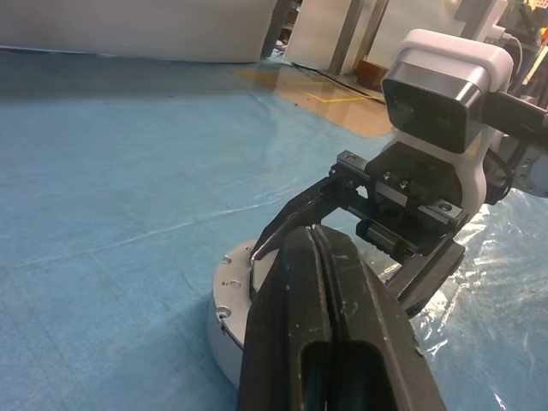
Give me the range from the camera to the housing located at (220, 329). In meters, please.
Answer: The depth is 0.144 meters.
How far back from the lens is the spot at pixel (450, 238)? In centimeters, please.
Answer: 16.1 centimeters, roughly.
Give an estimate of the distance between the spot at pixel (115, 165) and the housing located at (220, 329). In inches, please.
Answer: It comes to 8.4 inches.
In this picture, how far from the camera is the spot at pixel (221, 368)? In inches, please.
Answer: Approximately 6.0 inches.
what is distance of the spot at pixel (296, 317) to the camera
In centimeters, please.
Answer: Around 6.1 centimeters.
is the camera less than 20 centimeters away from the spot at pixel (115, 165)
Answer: no
